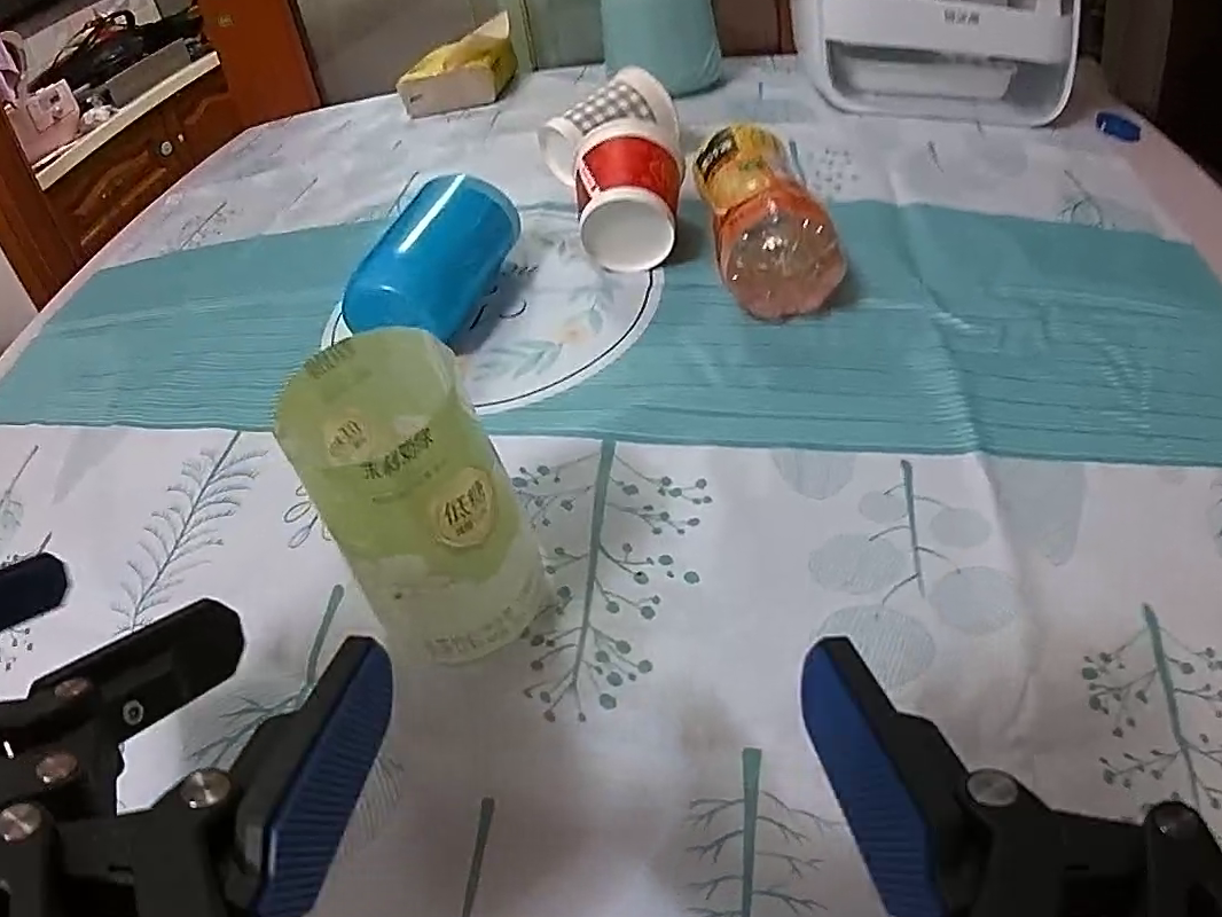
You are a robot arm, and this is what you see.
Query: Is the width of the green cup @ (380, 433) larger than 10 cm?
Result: no
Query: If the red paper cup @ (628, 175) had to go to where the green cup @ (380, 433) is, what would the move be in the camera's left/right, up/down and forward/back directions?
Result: left: 7.5 cm, down: 15.1 cm, back: 18.7 cm
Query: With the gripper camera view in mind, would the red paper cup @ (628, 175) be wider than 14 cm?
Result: no
